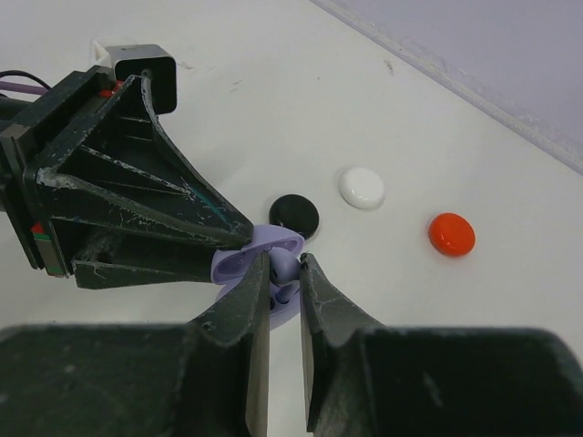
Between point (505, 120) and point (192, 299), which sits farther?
point (505, 120)

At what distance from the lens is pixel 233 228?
151 mm

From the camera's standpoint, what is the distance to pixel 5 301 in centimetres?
26.3

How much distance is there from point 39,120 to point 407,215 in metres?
0.342

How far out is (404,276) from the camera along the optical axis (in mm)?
352

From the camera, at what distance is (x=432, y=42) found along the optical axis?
1.662ft

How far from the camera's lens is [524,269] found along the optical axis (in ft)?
1.281

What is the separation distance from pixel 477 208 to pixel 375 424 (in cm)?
44.4

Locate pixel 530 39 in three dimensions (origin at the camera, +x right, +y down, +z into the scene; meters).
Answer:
(0.297, -0.224, 0.437)

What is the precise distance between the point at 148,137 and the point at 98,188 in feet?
0.180

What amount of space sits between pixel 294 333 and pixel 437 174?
0.269 meters

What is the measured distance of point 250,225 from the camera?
6.12 inches

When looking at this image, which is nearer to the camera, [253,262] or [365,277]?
[253,262]

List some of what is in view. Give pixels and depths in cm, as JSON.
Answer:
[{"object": "black round disc", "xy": [292, 216], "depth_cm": 33.8}, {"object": "small lavender earbud", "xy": [288, 272], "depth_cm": 14.5}]

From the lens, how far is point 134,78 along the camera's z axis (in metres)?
0.188

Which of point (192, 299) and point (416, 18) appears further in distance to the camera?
point (416, 18)

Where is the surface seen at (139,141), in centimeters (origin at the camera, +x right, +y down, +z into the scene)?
(-7.6, -3.9, 17.6)

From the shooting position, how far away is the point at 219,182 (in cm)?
35.8
